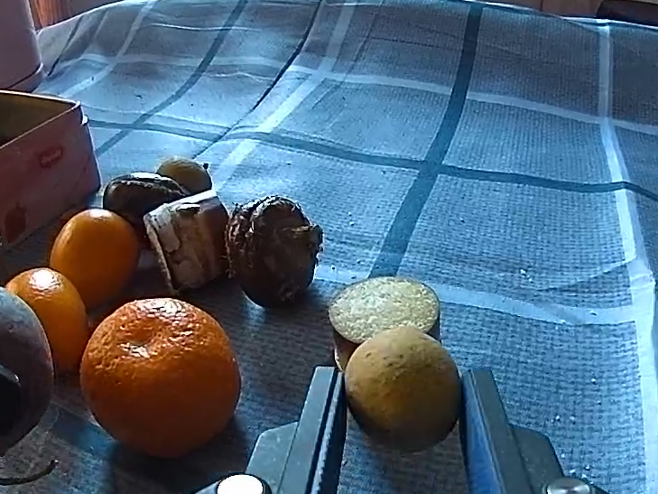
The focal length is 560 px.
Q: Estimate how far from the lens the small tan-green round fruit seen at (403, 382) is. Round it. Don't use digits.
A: eleven centimetres
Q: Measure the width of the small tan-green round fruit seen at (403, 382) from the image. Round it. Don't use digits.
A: two centimetres
